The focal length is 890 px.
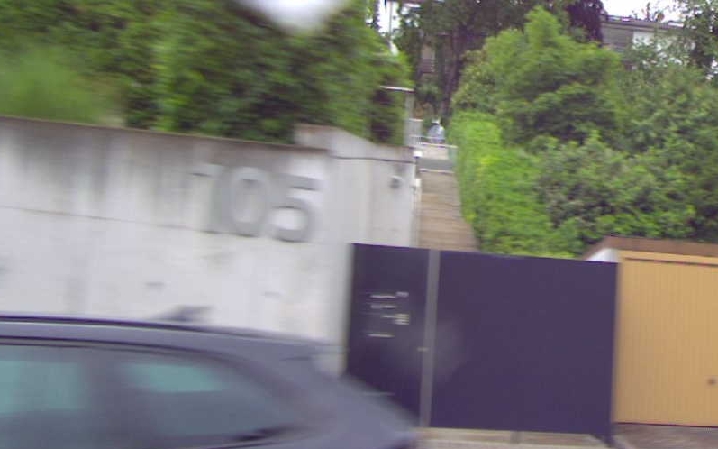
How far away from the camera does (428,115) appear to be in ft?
156

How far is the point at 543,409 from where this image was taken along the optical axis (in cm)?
1009

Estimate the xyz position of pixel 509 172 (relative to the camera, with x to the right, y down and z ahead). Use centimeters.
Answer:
(330, -113, 1950)

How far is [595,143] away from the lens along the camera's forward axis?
18.6 metres

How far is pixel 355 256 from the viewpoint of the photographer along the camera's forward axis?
10.4 m

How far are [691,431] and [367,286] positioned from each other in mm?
4203

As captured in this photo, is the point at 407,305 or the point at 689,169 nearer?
the point at 407,305

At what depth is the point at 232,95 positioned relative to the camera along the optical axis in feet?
27.1

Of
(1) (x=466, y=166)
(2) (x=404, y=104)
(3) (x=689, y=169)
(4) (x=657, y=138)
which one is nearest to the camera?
(2) (x=404, y=104)

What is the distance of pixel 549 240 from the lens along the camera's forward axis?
53.8 feet

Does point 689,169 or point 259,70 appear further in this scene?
point 689,169

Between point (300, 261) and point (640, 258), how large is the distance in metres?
5.51

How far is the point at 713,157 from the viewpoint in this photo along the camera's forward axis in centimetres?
1788

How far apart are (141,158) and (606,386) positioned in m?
5.77

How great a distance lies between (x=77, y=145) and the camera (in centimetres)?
704

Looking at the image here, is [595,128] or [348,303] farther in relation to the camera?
[595,128]

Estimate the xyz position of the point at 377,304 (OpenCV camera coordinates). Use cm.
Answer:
(23, 87, 1029)

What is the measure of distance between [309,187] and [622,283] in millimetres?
5292

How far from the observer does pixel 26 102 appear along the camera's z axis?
798cm

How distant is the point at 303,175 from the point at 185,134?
929 mm

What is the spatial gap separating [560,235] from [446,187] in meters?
12.9

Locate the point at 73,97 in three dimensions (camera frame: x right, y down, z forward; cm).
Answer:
(-225, -97, 809)

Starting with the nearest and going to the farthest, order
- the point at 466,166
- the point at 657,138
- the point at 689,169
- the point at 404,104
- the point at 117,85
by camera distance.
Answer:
the point at 117,85
the point at 404,104
the point at 689,169
the point at 657,138
the point at 466,166
